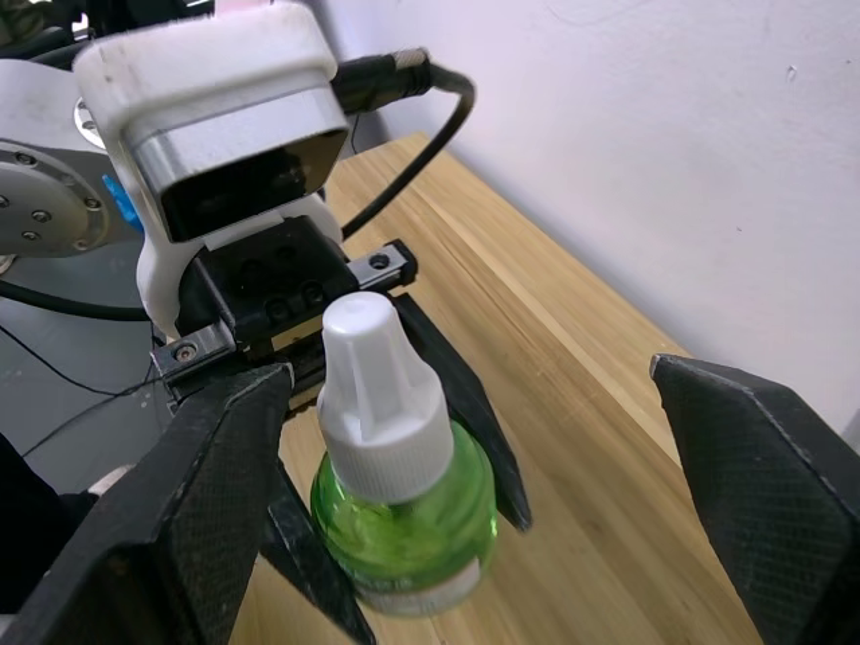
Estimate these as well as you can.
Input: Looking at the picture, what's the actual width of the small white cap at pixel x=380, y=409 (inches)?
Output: 0.9 inches
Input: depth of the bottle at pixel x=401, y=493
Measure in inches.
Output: 3.9 inches
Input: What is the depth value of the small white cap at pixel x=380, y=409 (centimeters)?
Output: 9.3 centimeters
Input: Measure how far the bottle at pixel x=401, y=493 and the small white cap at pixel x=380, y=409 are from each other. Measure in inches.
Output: 0.7 inches
